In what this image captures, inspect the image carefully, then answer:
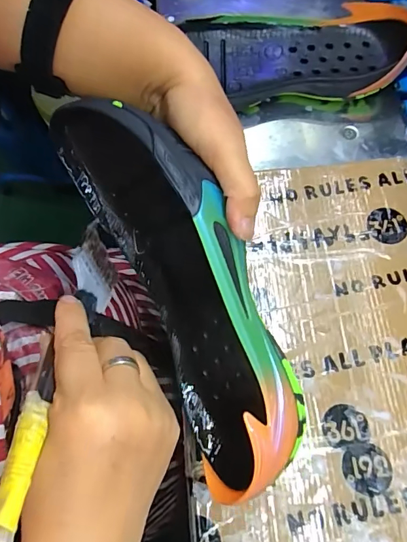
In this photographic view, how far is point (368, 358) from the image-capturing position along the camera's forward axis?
34.4cm

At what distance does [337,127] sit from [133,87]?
0.851ft

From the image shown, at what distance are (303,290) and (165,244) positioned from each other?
13.5cm

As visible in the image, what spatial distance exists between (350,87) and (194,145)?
0.253 m

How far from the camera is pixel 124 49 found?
0.221m

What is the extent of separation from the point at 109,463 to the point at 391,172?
349mm

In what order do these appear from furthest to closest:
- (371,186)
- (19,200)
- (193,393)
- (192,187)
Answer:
(19,200)
(371,186)
(193,393)
(192,187)

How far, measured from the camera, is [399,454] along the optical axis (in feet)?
1.066

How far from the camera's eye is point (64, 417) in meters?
0.173

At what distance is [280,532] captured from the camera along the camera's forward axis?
30.7 centimetres

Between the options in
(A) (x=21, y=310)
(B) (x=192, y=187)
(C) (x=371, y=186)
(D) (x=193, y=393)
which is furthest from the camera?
(C) (x=371, y=186)

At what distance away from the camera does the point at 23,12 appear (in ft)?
0.683

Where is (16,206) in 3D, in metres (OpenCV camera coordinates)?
(-0.570, -0.199, 1.186)

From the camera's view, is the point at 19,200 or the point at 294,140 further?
the point at 19,200

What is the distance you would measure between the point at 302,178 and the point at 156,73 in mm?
197

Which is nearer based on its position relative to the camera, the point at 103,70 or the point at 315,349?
the point at 103,70

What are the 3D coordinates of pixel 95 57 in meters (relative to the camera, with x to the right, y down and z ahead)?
(-0.064, -0.124, 0.226)

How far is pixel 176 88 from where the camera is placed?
0.744ft

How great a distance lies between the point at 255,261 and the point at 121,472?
22.0 centimetres

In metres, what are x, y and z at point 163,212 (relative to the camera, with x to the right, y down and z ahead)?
(-0.030, -0.042, 0.288)

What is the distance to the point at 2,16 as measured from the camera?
0.207 metres

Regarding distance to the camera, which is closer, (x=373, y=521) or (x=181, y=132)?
(x=181, y=132)

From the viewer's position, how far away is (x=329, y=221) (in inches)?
14.86
